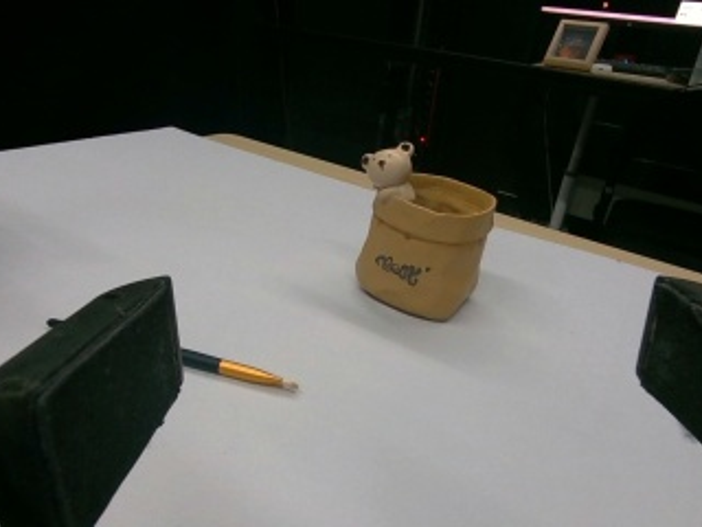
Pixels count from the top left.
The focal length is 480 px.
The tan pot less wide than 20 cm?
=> yes
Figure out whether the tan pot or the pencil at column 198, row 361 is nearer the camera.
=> pencil
